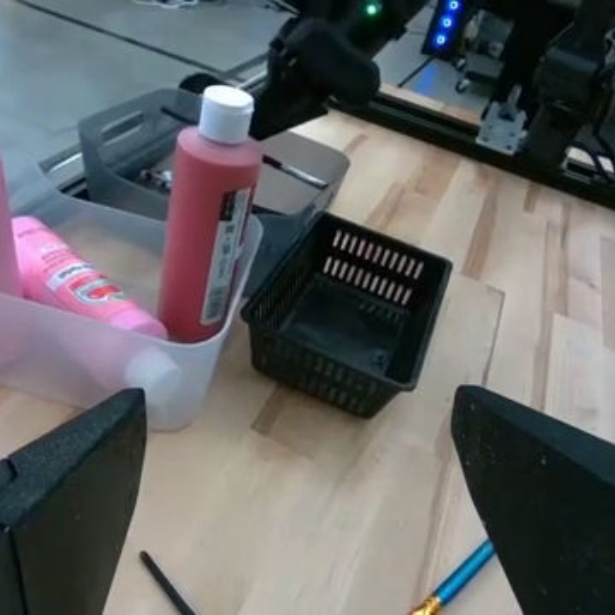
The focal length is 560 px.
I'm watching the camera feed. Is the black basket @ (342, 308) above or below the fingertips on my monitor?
In the image, the black basket @ (342, 308) is above the fingertips.
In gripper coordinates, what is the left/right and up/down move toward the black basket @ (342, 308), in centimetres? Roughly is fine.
It's 6 cm to the right and 9 cm down in the gripper's frame.
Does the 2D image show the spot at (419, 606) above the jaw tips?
No.
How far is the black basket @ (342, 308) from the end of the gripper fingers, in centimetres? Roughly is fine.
That's about 33 cm.
